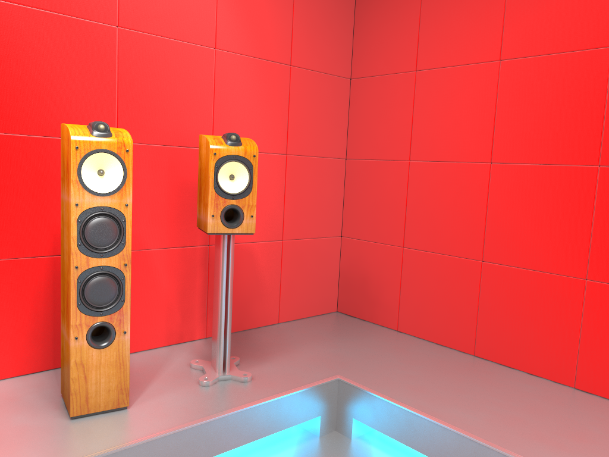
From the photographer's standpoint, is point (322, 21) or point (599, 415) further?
point (322, 21)

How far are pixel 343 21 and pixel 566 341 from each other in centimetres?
218

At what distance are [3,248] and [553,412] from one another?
2304 mm

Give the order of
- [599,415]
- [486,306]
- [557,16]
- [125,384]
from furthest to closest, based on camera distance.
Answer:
[486,306]
[557,16]
[599,415]
[125,384]

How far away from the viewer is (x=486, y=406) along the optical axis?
7.05 ft

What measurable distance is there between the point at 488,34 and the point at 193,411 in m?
2.22

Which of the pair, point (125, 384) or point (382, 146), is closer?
point (125, 384)

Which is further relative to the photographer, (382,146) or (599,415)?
(382,146)

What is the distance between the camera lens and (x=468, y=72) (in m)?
2.72

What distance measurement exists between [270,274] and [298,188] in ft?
1.75

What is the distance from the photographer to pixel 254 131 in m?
2.87

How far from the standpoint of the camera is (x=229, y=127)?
2760 mm

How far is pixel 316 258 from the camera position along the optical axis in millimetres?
3301

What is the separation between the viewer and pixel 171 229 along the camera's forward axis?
2603 millimetres

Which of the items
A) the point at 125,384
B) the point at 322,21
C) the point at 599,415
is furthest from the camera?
the point at 322,21

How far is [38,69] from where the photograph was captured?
83.6 inches

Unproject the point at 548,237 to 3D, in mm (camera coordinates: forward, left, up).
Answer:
(2446, -1130, -40)

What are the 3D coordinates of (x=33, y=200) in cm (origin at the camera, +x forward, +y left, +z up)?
(217, 111, 12)

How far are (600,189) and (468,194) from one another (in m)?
0.63

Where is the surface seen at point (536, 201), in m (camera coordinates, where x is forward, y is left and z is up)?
(2.48, -1.09, 0.13)

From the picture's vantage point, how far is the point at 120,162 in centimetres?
184

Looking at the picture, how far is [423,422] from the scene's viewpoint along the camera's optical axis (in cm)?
204

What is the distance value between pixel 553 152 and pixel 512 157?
195 millimetres
